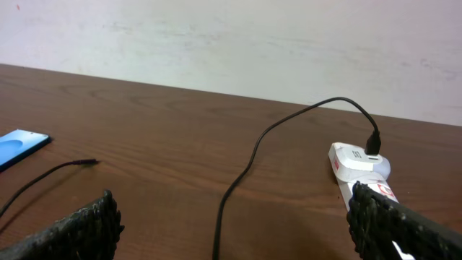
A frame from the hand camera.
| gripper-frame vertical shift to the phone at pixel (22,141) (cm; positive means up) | -11 |
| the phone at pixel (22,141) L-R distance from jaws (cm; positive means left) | +34 |
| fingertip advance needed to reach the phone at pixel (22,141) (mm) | 262 |
